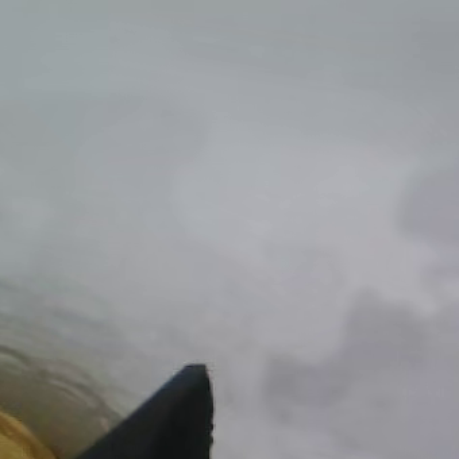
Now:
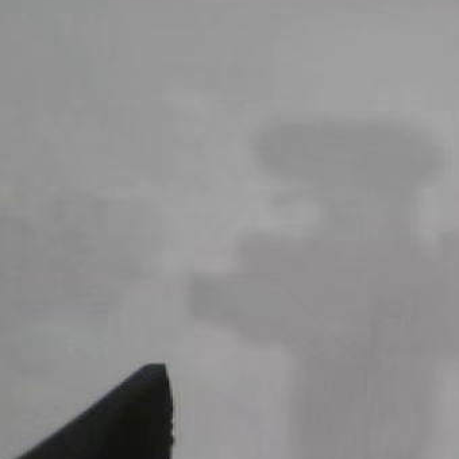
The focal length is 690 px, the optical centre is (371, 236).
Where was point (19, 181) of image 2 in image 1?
[261, 374]
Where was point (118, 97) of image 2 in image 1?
[397, 282]
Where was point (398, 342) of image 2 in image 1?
out of view
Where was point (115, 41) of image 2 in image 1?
[403, 208]
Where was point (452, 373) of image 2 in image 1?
out of view
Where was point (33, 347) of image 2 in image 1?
out of view
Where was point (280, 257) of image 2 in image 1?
out of view
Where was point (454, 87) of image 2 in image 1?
out of view
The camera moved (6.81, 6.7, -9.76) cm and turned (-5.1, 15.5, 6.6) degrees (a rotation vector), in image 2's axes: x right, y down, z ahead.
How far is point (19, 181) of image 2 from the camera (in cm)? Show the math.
Same point in image 1: (261, 374)
Lens distortion: small
With the camera's turn undone = (261, 374) rotated by (5.1, -15.5, -6.6) degrees = (74, 343)
Disparity in y = 343 - 181 = 162 px
Pixels from centre = 343 - 236 = 107 px
Depth = (focal length * move down - pixels from centre * move ahead) / disparity = (690 * 6.7 - 107 * (-9.76)) / 162 = (4623 - (-1044.32)) / 162 = 5667.32 / 162 = 35.0 cm
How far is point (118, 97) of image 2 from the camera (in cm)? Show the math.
Same point in image 1: (397, 282)
Lens distortion: small
With the camera's turn undone = (397, 282) rotated by (5.1, -15.5, -6.6) degrees = (210, 228)
Disparity in y = 228 - 97 = 131 px
Pixels from centre = 228 - 236 = -8 px
Depth = (focal length * move down - pixels from centre * move ahead) / disparity = (690 * 6.7 - (-8) * (-9.76)) / 131 = (4623 - 78.08) / 131 = 4544.92 / 131 = 34.7 cm
